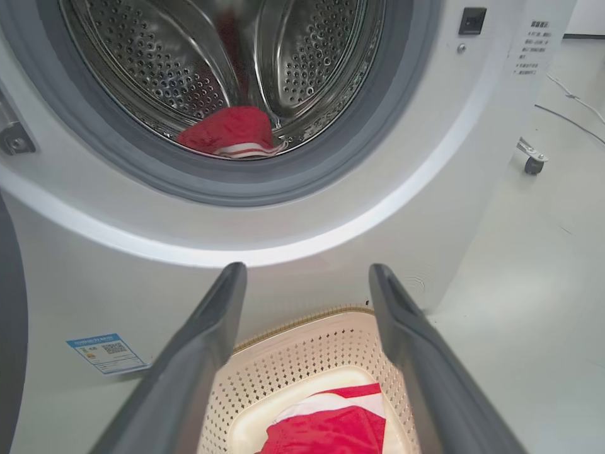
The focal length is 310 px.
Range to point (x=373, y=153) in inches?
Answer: 12.7
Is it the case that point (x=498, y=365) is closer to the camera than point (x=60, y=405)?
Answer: Nope
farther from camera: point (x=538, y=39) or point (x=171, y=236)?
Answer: point (x=171, y=236)
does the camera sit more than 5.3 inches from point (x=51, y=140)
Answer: Yep
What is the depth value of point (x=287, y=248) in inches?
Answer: 14.7
